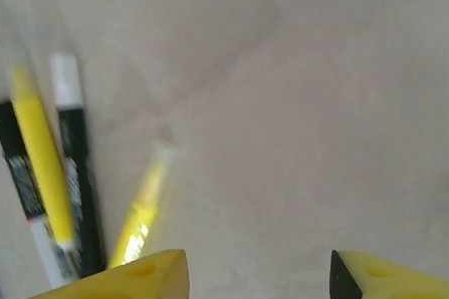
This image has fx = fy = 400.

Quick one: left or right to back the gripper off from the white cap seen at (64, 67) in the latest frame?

Right

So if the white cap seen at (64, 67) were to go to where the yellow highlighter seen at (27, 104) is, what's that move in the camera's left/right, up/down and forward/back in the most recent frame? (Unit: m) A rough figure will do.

Left: 0.03 metres; down: 0.02 metres; forward: 0.01 metres

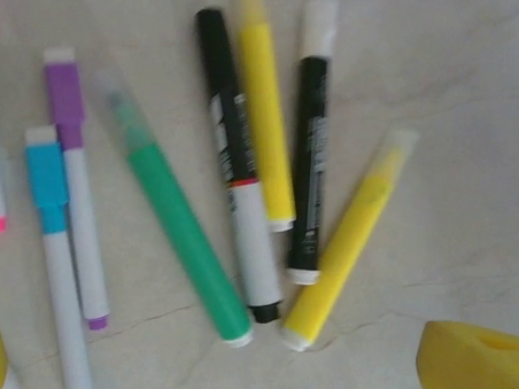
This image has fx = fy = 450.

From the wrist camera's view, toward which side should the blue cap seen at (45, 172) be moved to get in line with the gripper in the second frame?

Right

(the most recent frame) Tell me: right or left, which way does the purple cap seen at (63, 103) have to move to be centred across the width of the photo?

Right

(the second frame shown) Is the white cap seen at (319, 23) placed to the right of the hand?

Yes

